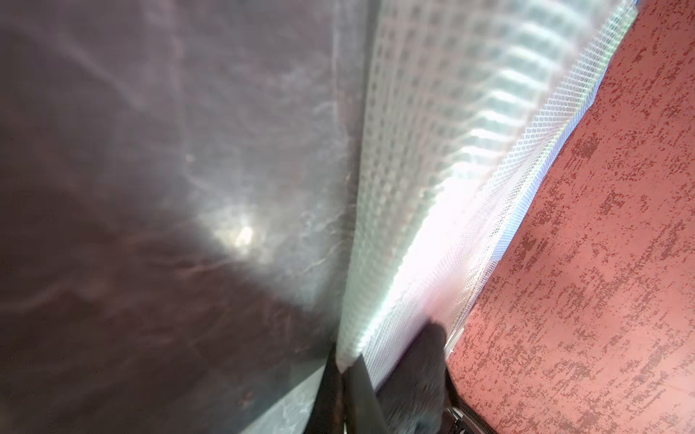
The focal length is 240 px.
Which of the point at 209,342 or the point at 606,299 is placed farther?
the point at 606,299

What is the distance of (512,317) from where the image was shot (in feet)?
1.905

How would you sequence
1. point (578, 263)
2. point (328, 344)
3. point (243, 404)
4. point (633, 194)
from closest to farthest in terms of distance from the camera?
point (243, 404) < point (328, 344) < point (633, 194) < point (578, 263)

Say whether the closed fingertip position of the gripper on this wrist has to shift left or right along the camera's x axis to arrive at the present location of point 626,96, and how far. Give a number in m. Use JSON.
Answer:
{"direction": "right", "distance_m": 0.484}

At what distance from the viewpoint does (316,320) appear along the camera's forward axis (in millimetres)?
75

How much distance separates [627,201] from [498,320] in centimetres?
34.1

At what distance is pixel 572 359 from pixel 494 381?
189mm

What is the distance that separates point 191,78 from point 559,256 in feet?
2.209

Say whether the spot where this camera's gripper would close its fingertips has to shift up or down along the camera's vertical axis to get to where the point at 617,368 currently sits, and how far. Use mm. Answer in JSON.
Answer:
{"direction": "down", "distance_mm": 227}

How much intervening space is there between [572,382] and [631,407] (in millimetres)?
83

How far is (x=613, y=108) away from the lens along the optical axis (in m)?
0.429

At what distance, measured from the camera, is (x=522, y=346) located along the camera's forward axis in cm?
57.4

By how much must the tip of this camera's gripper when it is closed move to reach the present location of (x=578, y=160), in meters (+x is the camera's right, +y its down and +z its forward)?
(0.449, -0.150, 0.373)

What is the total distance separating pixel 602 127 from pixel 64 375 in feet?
2.204

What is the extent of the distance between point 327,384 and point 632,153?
2.071ft

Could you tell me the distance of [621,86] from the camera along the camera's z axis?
1.377 ft

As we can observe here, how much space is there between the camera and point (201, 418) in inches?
2.22

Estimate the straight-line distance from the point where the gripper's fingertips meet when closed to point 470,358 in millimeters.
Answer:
735

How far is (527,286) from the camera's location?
0.551 metres

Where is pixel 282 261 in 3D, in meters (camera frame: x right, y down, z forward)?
(-0.014, 0.009, 0.053)

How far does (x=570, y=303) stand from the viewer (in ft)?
1.652

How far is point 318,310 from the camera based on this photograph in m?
0.074

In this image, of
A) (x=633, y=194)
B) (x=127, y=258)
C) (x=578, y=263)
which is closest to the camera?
(x=127, y=258)

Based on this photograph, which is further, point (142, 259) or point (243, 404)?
point (243, 404)

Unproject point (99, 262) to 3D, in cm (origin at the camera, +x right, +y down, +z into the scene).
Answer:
(-3.1, 0.6, 3.0)

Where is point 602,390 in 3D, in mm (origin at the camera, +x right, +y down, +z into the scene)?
(519, 331, 489)
